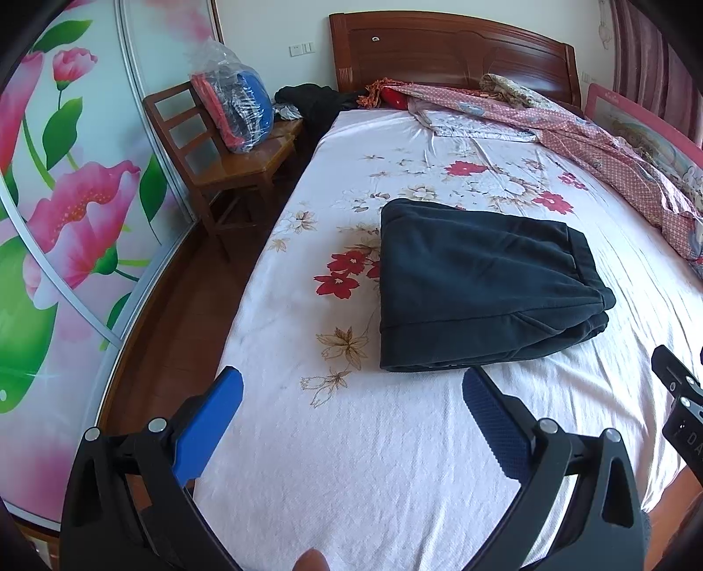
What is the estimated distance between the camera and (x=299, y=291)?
1.179ft

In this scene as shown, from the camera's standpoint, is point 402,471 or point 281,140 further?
point 281,140

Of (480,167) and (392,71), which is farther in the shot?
(392,71)

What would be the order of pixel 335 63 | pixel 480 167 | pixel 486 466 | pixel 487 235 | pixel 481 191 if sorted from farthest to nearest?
pixel 335 63
pixel 480 167
pixel 481 191
pixel 487 235
pixel 486 466

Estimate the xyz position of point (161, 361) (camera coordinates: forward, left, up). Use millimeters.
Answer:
(887, 784, -272)

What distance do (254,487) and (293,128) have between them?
4.466 ft

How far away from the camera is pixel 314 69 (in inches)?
51.09

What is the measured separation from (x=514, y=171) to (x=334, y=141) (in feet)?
1.818

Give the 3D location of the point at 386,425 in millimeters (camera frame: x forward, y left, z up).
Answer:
(235, -33, -124)

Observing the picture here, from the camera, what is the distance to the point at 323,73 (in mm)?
1317

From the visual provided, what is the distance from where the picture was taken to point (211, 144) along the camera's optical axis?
1.006m

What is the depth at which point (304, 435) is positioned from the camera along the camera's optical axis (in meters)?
0.236

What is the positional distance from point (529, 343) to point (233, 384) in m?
0.252

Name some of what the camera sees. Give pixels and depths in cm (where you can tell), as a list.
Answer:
- bed (351, 462): 21.5 cm
- flower-printed wardrobe door (65, 197)
- wooden chair (220, 163): 94.6 cm

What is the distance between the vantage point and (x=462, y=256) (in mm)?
286

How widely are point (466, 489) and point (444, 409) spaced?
8.6cm

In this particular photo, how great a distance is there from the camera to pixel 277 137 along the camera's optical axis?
1.054m

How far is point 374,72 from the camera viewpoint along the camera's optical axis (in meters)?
1.241
